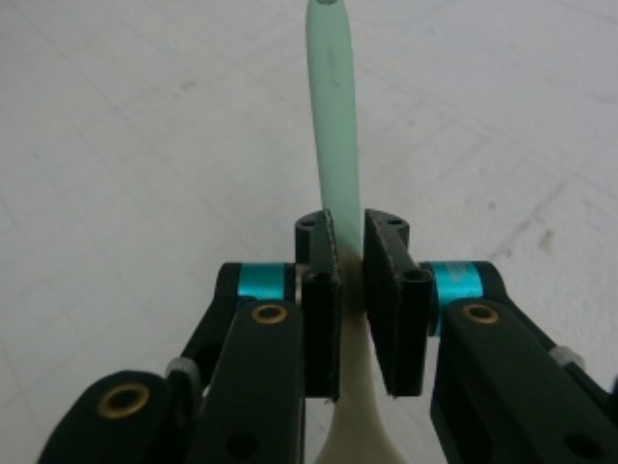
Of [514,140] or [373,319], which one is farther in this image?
[514,140]

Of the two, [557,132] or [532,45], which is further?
[532,45]

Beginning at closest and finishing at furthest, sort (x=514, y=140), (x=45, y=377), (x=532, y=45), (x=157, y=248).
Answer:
1. (x=45, y=377)
2. (x=157, y=248)
3. (x=514, y=140)
4. (x=532, y=45)

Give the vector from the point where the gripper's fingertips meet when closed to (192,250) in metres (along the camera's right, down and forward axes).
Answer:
(-0.057, 0.001, 0.064)

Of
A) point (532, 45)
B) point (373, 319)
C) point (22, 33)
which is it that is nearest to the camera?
point (373, 319)

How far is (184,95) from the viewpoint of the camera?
0.235 m

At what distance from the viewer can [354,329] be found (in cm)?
10.7

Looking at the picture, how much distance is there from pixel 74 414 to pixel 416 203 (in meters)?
0.154

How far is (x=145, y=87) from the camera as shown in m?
0.242

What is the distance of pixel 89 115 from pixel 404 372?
22.7cm

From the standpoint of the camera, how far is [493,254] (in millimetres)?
165

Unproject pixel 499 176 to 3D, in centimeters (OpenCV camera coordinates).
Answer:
(8.4, -2.4, 18.7)

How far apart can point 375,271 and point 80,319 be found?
0.126m

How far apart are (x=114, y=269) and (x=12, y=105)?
0.147m

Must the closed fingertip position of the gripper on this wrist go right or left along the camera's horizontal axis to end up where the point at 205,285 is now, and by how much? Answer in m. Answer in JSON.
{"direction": "left", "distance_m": 0.049}

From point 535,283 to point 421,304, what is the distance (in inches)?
4.06

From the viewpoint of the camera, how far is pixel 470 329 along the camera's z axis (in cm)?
6.5

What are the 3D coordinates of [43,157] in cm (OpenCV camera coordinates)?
(-13.8, -3.9, 21.5)

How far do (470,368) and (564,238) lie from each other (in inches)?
5.22

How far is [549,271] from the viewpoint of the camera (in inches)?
6.26

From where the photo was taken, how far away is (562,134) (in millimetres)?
199

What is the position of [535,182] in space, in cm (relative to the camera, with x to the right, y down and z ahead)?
(9.9, -2.2, 18.3)

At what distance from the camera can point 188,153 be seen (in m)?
0.208

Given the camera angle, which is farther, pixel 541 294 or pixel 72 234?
pixel 72 234

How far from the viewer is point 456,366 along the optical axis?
66 mm

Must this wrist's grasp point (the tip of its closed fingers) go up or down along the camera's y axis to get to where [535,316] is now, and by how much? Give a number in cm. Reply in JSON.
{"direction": "down", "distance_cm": 2.4}

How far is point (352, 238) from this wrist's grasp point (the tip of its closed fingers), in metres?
0.007
